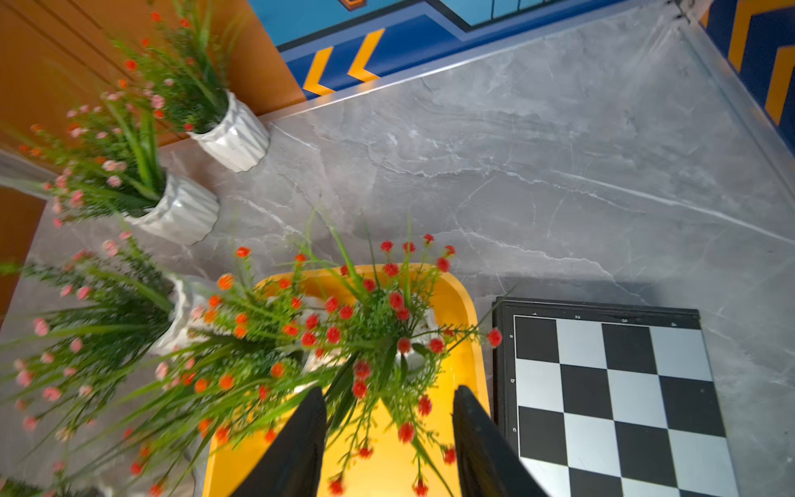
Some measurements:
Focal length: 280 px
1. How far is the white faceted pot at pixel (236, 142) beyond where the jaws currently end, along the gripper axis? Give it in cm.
37.4 centimetres
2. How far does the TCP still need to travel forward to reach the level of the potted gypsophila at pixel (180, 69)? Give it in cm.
32.4 centimetres
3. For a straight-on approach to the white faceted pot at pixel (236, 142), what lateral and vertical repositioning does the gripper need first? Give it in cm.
23.3 centimetres left, 2.7 centimetres up
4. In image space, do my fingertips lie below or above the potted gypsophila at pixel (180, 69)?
below
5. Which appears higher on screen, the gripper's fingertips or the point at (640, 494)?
the gripper's fingertips
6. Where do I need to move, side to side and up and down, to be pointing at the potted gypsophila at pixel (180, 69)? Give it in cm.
25.5 centimetres left, 11.2 centimetres up
